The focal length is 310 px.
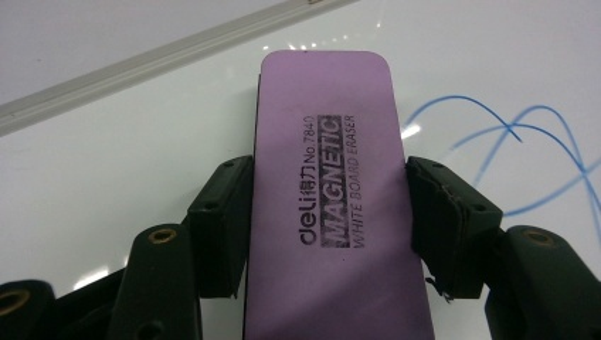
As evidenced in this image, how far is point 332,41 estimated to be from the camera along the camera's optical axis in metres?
0.163

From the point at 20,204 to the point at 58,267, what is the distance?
0.114 feet

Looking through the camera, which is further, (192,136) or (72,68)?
(72,68)

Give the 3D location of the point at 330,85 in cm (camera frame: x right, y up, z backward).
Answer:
(1.0, 2.8, -10.2)

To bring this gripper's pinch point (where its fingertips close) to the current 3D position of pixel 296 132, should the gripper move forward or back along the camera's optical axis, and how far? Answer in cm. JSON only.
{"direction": "back", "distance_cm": 1.9}

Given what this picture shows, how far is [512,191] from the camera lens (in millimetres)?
127

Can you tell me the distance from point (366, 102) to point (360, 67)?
0.048 feet

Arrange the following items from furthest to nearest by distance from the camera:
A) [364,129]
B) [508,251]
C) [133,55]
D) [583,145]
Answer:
[133,55]
[583,145]
[364,129]
[508,251]

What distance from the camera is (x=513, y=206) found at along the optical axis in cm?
12.5

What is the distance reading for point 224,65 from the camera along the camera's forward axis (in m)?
0.156

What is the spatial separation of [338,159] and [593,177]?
12.0 centimetres

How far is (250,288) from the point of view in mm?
78

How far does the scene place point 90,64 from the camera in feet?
0.555

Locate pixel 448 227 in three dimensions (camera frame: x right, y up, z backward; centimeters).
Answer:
(3.4, -1.3, -7.0)

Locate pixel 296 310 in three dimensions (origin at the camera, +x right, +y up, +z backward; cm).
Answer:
(-0.1, -3.5, -7.6)

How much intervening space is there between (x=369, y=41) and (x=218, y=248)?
0.138 meters

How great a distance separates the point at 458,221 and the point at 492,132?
0.311 feet

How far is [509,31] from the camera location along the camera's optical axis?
0.543 ft

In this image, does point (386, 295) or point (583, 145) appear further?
point (583, 145)

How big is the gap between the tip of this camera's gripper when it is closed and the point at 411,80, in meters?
0.079

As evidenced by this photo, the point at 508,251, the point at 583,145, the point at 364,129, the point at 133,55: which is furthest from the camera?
the point at 133,55

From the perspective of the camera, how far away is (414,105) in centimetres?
14.6

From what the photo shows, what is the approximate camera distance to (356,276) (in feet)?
0.259

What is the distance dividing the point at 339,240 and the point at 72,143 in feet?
0.428

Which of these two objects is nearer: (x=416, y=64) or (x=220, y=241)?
(x=220, y=241)

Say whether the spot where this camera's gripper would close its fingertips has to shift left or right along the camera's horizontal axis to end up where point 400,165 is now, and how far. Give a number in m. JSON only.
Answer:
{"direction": "right", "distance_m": 0.020}

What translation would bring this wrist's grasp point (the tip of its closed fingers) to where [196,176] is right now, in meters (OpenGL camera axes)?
(-0.054, 0.005, -0.018)
